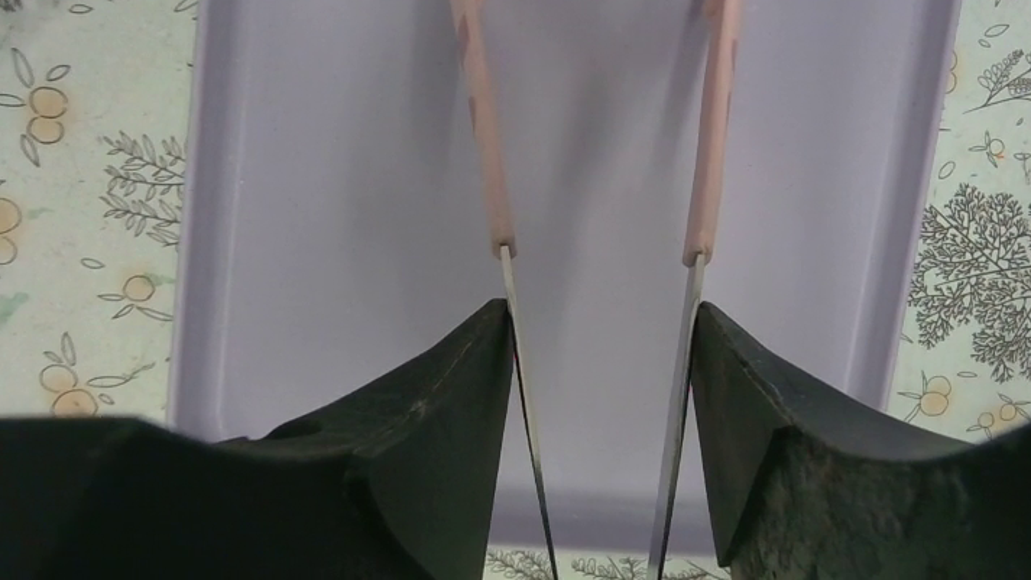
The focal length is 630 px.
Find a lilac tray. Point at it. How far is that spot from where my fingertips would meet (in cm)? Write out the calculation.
Where the fingertips would meet: pixel (601, 317), depth ≈ 14.9 cm
Lilac tray: pixel (331, 177), depth ≈ 18.9 cm
Ahead = object depth − fingertip depth = 18.9 − 14.9 = 4.0 cm
Right of the fingertips ≈ -8.2 cm
Down from the fingertips ≈ -3.7 cm
Straight-line distance = √(ahead² + right² + down²) = √(4.0² + (-8.2)² + (-3.7)²) = 9.8 cm
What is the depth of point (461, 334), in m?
0.118
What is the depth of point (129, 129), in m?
0.182
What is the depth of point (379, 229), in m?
0.192
